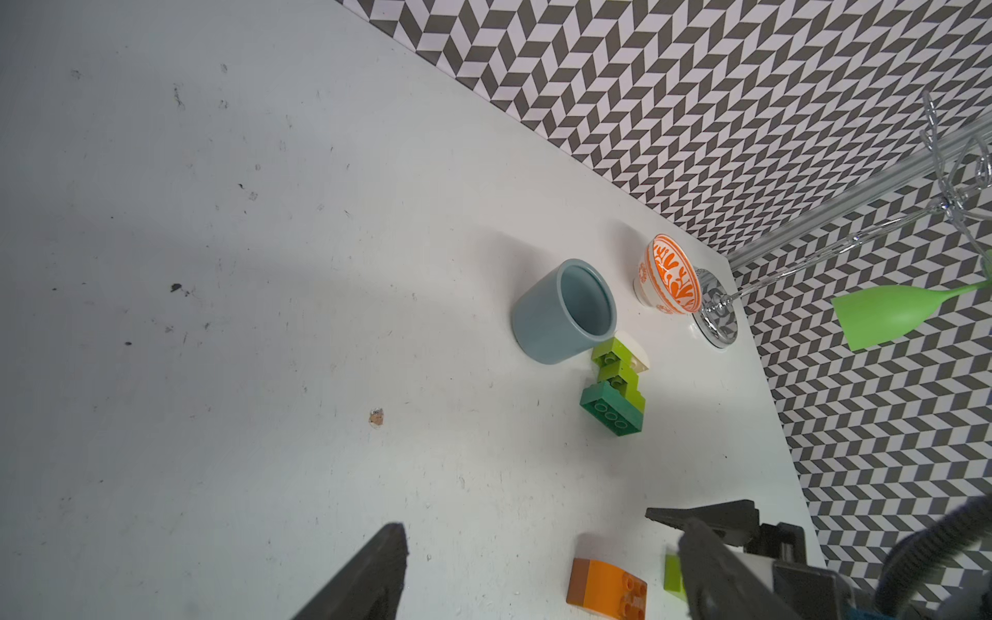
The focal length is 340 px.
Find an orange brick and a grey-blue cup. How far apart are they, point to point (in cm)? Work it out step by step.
Orange brick: pixel (607, 590), depth ≈ 27.5 cm
Grey-blue cup: pixel (563, 317), depth ≈ 29.4 cm
Difference in the image plane ≈ 20.6 cm
Depth difference = 29.4 − 27.5 = 1.9 cm
Straight-line distance = √(difference in the image plane² + depth difference²) = √(20.6² + 1.9²) = 20.7 cm
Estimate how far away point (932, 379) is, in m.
0.595
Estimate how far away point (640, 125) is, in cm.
52.1
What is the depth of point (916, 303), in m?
0.473
